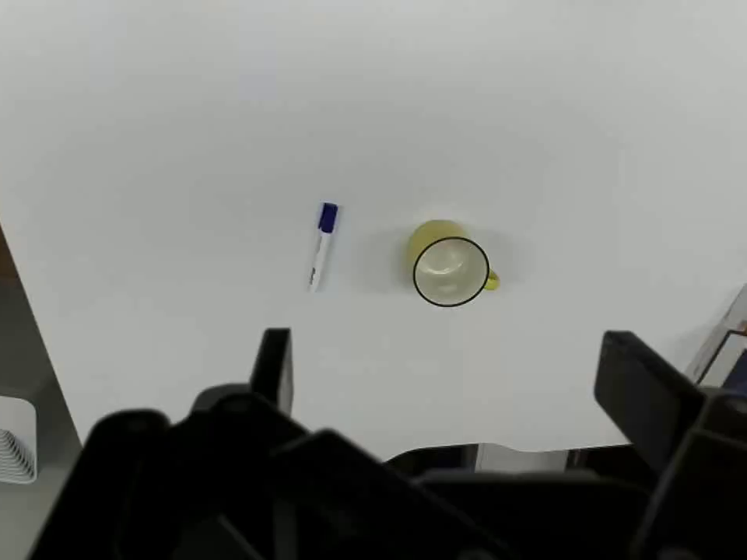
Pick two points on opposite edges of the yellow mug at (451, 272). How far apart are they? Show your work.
Physical span ≈ 11.6 cm
Opposite edges: (428, 221), (466, 302)
Span in pixels = √((466 − 428)² + (302 − 221)²) = 89 px
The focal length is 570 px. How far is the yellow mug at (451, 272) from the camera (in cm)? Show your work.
Distance = focal length × physical span / span in pixels = 570 × 11.6 / 89 = 74.3 cm
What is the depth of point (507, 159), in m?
0.74
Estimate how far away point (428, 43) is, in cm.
67.6
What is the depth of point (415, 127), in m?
0.72
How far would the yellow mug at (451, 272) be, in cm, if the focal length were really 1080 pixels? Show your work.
Distance = focal length × physical span / span in pixels = 1080 × 11.6 / 89 = 140.8 cm
